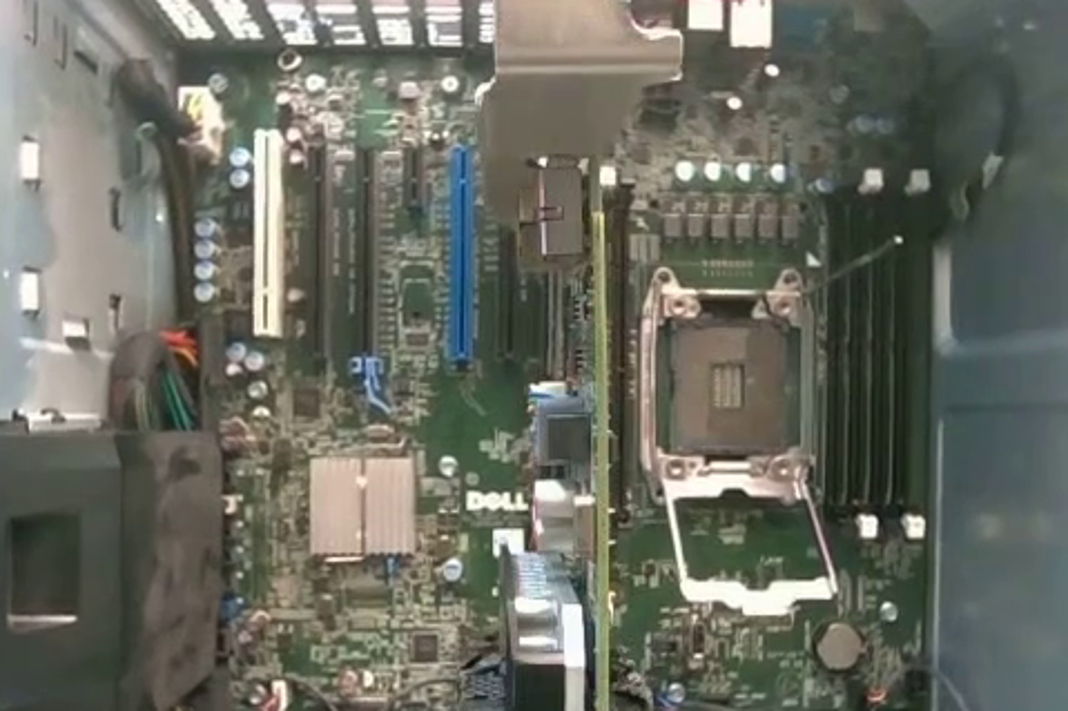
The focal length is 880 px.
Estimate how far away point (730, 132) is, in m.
0.38
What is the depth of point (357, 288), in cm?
37.8
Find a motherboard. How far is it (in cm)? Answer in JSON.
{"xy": [400, 355], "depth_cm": 38.0}
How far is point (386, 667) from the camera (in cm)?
38.3
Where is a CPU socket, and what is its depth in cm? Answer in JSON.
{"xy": [725, 353], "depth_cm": 38.3}
